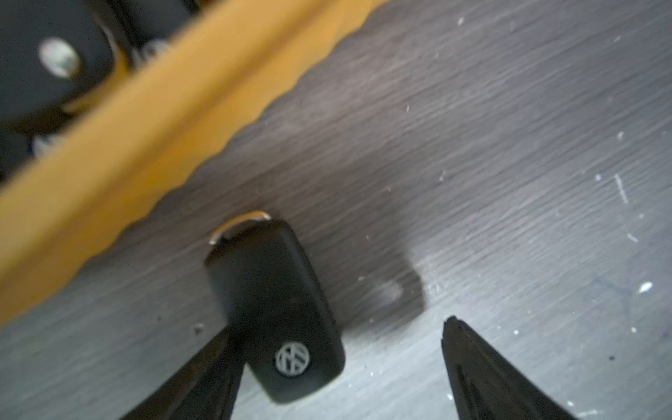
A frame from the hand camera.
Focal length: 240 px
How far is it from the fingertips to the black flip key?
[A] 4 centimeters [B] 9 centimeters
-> [A] 4 centimeters
